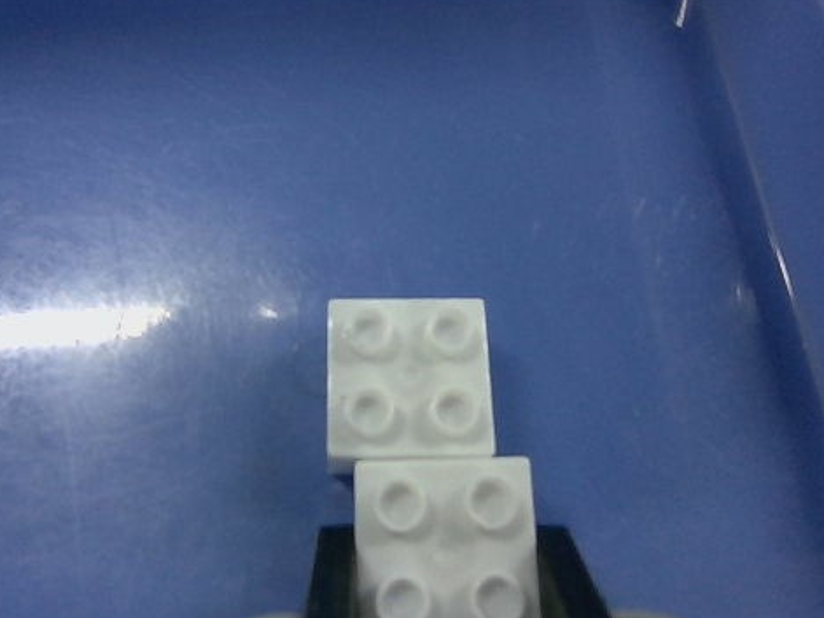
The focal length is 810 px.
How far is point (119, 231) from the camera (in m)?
0.192
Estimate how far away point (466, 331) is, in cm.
16.1
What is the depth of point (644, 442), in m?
0.176
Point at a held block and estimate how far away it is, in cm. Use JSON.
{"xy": [448, 555], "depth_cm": 14.5}
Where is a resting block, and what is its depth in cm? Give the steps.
Pixel: (408, 384)
Opposite edges: (328, 381), (489, 374)
Apparent span = √((489 − 328)² + (381 − 374)²) = 161 px
True span ≈ 3.1 cm
Distance = focal length × true span / apparent span = 810 × 3.1 / 161 = 15.6 cm
